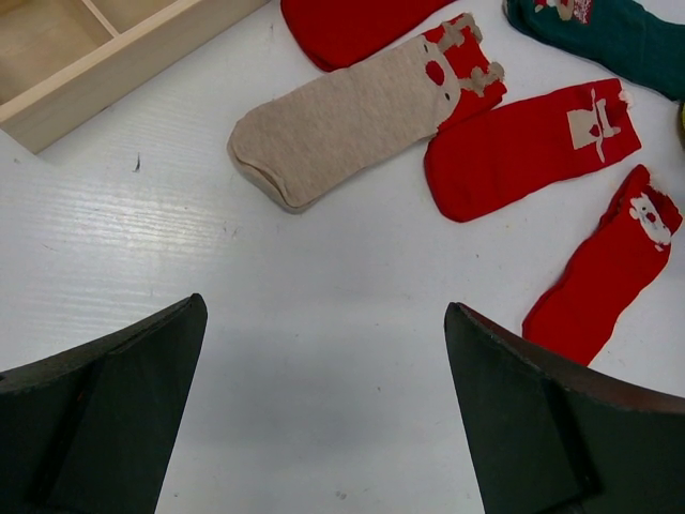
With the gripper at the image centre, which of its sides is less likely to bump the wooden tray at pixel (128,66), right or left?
Right

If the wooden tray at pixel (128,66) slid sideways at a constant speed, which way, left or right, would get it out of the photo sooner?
Left

